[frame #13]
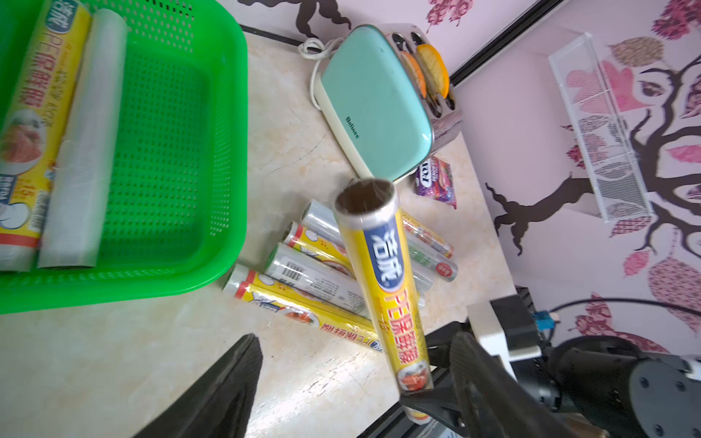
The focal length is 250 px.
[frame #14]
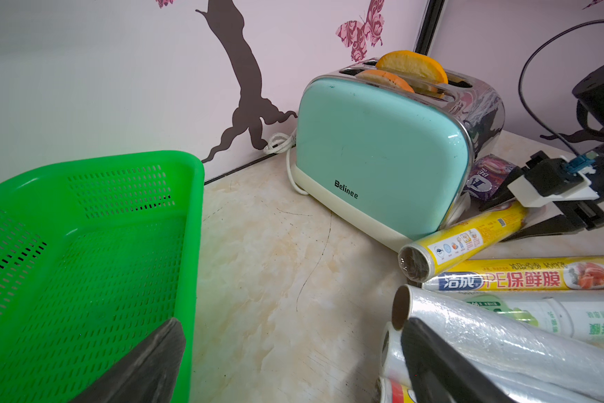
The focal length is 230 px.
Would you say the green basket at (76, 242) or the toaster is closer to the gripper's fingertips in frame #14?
The toaster
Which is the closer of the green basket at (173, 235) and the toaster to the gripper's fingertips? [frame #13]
The green basket
